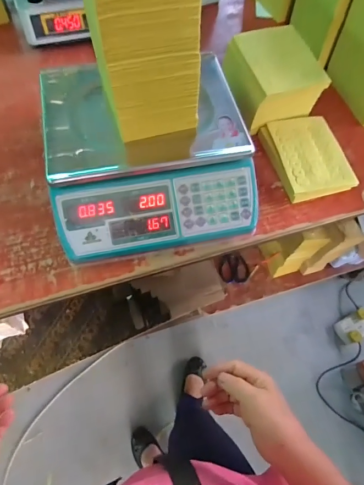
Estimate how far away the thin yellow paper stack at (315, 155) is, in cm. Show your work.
Edges: (288, 119), (327, 195)
Actual span ≈ 15.4 cm
Span in the image = √((327 - 288)² + (195 - 119)²) = 85 px
Focal length ≈ 310 px
Depth = focal length × actual span / span in the image = 310 × 15.4 / 85 = 56.2 cm
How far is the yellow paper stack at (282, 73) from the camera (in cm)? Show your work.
Edges: (258, 29), (294, 117)
Actual span ≈ 17.5 cm
Span in the image = √((294 - 258)² + (117 - 29)²) = 95 px
Depth = focal length × actual span / span in the image = 310 × 17.5 / 95 = 57.1 cm
